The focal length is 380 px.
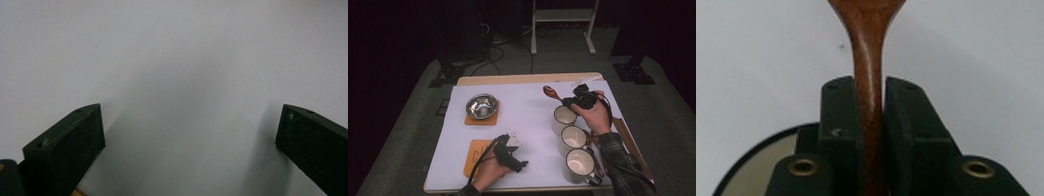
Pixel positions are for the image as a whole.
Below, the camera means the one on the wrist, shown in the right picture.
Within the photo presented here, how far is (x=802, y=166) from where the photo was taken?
0.234 feet

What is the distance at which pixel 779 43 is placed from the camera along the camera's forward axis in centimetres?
27.6

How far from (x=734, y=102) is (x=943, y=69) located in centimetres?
14.9

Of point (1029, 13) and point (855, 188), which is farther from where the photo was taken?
point (1029, 13)

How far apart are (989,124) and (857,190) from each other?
194mm

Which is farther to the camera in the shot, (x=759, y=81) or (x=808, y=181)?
(x=759, y=81)

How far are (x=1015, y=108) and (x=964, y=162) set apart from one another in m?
0.20

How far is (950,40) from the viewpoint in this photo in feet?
0.93

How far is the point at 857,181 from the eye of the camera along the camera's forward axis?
0.08 meters

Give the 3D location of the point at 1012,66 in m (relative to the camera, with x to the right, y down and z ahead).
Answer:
(0.100, -0.023, 0.276)

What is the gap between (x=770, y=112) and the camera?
0.25 metres

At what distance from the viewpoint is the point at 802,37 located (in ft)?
0.92

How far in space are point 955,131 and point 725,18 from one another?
0.19 m

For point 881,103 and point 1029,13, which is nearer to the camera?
point 881,103

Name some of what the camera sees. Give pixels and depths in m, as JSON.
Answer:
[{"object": "wooden spoon", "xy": [868, 2], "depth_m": 0.109}]

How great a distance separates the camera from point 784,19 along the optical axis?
0.943 ft

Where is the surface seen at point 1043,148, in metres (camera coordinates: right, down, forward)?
(0.108, 0.032, 0.249)

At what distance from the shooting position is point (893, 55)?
27.6cm
